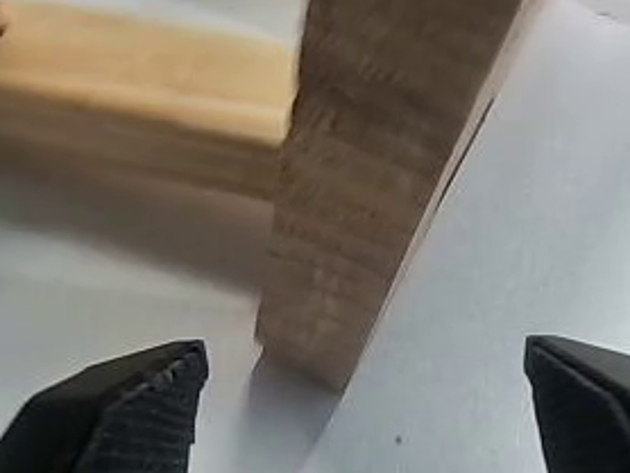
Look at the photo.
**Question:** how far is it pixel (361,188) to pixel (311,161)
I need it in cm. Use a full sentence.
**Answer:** Pixel (361,188) and pixel (311,161) sit about 0.9 cm from each other.

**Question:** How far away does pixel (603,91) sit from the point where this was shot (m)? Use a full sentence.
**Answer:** Pixel (603,91) is at a depth of 0.219 m.

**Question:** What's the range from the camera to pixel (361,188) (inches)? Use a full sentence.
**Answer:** Relative to the camera, pixel (361,188) sits at a depth of 4.3 in.

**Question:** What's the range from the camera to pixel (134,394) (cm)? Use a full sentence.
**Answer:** The camera is separated from pixel (134,394) by 7.6 cm.

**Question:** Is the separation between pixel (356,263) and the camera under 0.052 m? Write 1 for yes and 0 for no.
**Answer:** 0

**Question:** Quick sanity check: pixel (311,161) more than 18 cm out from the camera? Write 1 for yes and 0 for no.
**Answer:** 0

